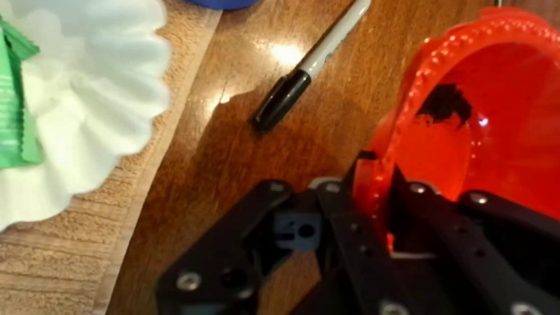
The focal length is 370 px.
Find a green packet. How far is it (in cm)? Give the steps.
Location: (7, 145)
Edges: (9, 24), (9, 166)
Size in pixels = 166 - 24 = 142 px
Actual size: about 6.1 cm
Depth = focal length * actual size / size in pixels = 370 * 6.1 / 142 = 15.9 cm
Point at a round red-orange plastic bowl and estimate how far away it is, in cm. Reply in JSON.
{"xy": [516, 154], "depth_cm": 19.5}
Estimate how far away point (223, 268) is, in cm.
8.7
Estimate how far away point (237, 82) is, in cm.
23.6
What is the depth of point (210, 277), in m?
0.085
